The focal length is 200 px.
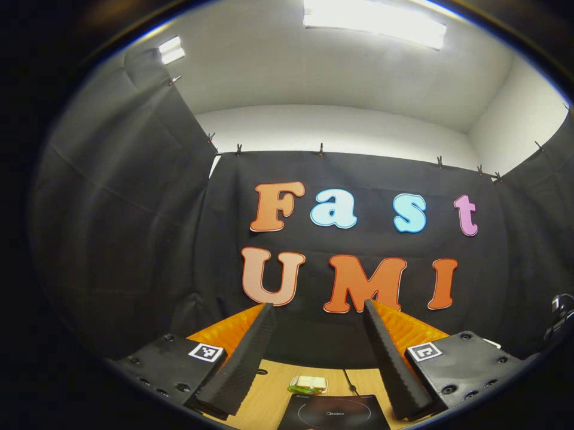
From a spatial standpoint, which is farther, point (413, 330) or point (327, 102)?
point (327, 102)

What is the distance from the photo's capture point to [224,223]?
984mm

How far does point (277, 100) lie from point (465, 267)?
3026 millimetres

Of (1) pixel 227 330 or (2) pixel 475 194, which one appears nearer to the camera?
(1) pixel 227 330

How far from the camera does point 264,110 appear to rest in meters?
2.367

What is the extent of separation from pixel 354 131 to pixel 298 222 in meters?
1.794

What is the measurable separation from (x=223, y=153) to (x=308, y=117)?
153.8 cm

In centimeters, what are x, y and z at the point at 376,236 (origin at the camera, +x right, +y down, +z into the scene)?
(39.9, 11.2, 78.0)

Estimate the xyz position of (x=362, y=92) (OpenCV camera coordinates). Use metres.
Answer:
(0.889, -1.793, 1.825)

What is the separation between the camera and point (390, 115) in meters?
1.992

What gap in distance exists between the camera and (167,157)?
30.12 inches

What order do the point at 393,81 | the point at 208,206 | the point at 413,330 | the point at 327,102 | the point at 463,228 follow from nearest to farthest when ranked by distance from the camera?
the point at 413,330 → the point at 463,228 → the point at 208,206 → the point at 393,81 → the point at 327,102

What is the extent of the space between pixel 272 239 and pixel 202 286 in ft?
1.488

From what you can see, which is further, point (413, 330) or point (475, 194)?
point (475, 194)

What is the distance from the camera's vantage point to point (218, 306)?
2.721 ft

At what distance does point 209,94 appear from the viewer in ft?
7.522

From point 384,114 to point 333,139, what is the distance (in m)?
0.931

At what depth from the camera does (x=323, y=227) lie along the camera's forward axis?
860mm

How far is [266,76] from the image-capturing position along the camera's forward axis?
1881 millimetres

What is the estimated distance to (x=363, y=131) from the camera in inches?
78.28

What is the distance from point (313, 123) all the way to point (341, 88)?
2.260ft

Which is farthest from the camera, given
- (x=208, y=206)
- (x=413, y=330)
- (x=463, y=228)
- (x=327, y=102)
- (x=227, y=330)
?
(x=327, y=102)

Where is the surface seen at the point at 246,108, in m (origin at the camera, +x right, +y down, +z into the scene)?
(-0.677, -1.813, 2.453)
